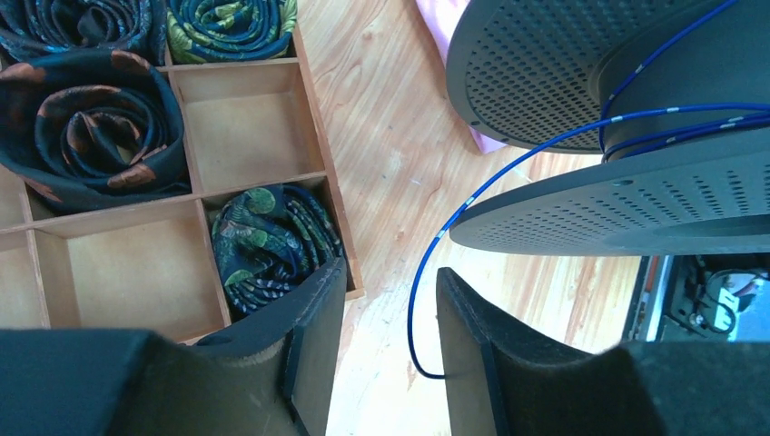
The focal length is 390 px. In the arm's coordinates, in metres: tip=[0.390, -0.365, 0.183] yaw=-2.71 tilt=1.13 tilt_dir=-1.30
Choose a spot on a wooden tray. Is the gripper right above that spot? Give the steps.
Wooden tray: at (111, 267)
Where the gripper would land: (324, 291)
Error right in the picture: about -0.142 m
Error up in the picture: about 0.009 m
Picture right, in the arm's axes = (cos(yaw), sin(yaw)) = (cos(-2.71), sin(-2.71)) = (-0.908, -0.418)
Picture up, in the arm's axes = (-sin(yaw), cos(yaw)) = (0.418, -0.908)
Move = error right * picture right + error up * picture up = -0.142 * (-0.908, -0.418) + 0.009 * (0.418, -0.908) = (0.133, 0.051) m
Target = tip + move = (0.390, -0.365) + (0.133, 0.051) = (0.523, -0.314) m
Length of the move = sqrt(0.133^2 + 0.051^2) = 0.142 m
Lined up (within 0.02 m)? 0.142 >= 0.02, so no
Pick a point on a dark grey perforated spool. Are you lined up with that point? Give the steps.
Dark grey perforated spool: at (530, 45)
Where the gripper would land: (324, 291)
Error right in the picture: about 0.033 m
Error up in the picture: about 0.073 m
Picture right, in the arm's axes = (cos(yaw), sin(yaw)) = (cos(-2.71), sin(-2.71)) = (-0.908, -0.418)
Picture up, in the arm's axes = (-sin(yaw), cos(yaw)) = (0.418, -0.908)
Move = error right * picture right + error up * picture up = 0.033 * (-0.908, -0.418) + 0.073 * (0.418, -0.908) = (0.001, -0.080) m
Target = tip + move = (0.390, -0.365) + (0.001, -0.080) = (0.391, -0.445) m
Length of the move = sqrt(0.001^2 + (-0.080)^2) = 0.080 m
Lined up (within 0.02 m)? 0.080 >= 0.02, so no
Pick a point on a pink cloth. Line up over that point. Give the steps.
Pink cloth: at (442, 18)
Where the gripper would land: (324, 291)
Error right in the picture: about 0.090 m
Error up in the picture: about 0.247 m
Picture right, in the arm's axes = (cos(yaw), sin(yaw)) = (cos(-2.71), sin(-2.71)) = (-0.908, -0.418)
Picture up, in the arm's axes = (-sin(yaw), cos(yaw)) = (0.418, -0.908)
Move = error right * picture right + error up * picture up = 0.090 * (-0.908, -0.418) + 0.247 * (0.418, -0.908) = (0.022, -0.262) m
Target = tip + move = (0.390, -0.365) + (0.022, -0.262) = (0.412, -0.627) m
Length of the move = sqrt(0.022^2 + (-0.262)^2) = 0.263 m
Lined up already (within 0.02 m)? 0.263 >= 0.02, so no
